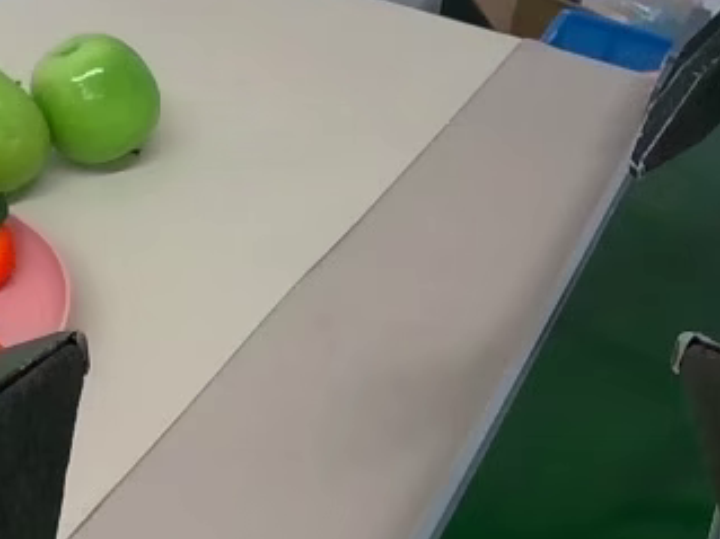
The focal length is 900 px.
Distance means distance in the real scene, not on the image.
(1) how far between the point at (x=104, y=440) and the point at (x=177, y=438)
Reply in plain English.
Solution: Somewhere around 3.1 cm.
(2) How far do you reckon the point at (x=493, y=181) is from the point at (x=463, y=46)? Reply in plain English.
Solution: They're about 20.6 cm apart.
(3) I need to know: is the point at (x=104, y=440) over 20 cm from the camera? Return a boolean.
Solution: True
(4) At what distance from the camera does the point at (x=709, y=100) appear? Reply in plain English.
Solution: The point at (x=709, y=100) sits about 22.9 cm away.
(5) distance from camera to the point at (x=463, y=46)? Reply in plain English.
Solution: Its depth is about 74.7 cm.
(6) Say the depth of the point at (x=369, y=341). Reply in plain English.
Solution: Roughly 44.9 cm.
